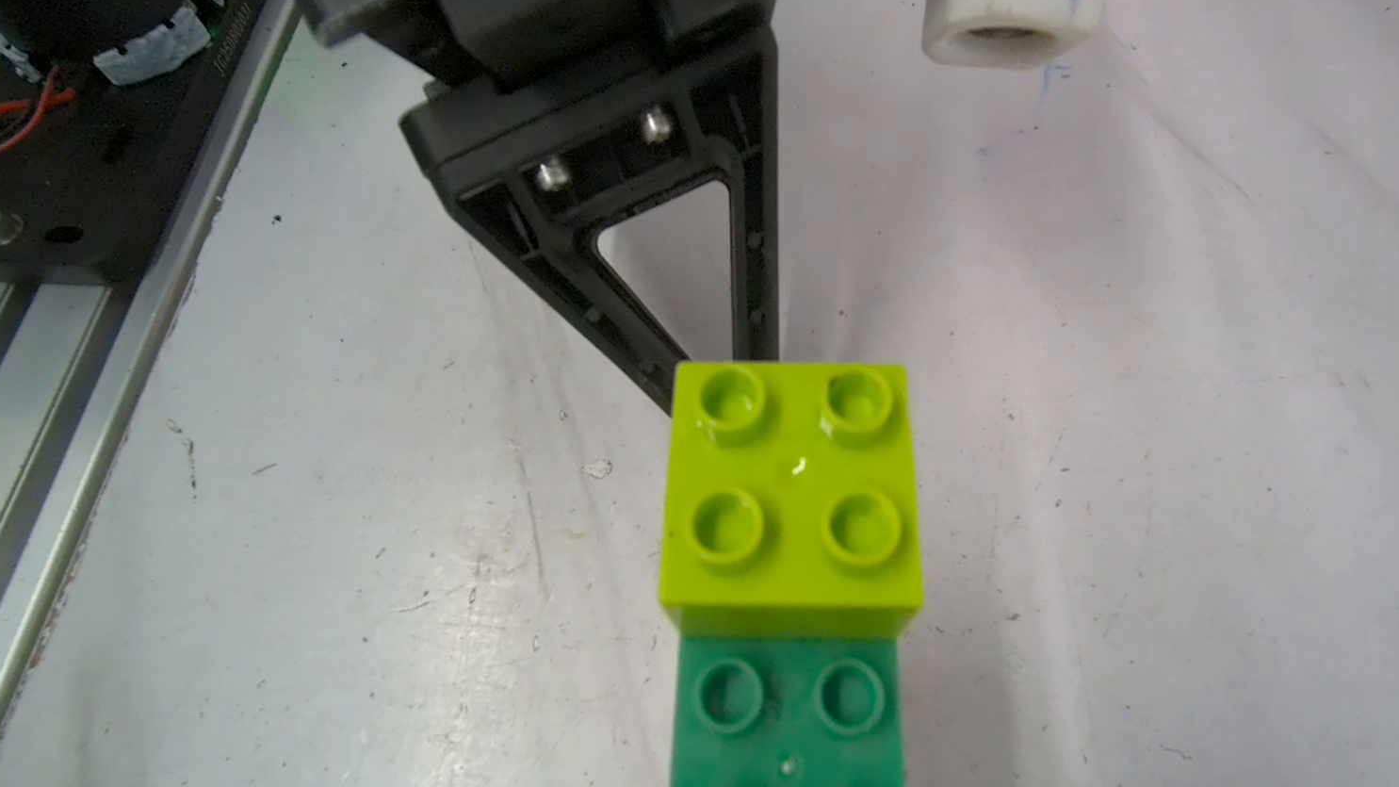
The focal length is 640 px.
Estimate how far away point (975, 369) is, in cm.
20.1
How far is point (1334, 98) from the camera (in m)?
0.256
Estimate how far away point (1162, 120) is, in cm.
24.6
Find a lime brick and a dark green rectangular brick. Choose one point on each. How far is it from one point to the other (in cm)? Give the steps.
Lime brick: pixel (790, 518), depth ≈ 7.7 cm
Dark green rectangular brick: pixel (790, 762), depth ≈ 7.7 cm
Difference across the image ≈ 2.8 cm
Depth difference = 7.7 − 7.7 = 0.0 cm
Total distance = √(difference across the image² + depth difference²) = √(2.8² + 0.0²) = 2.8 cm
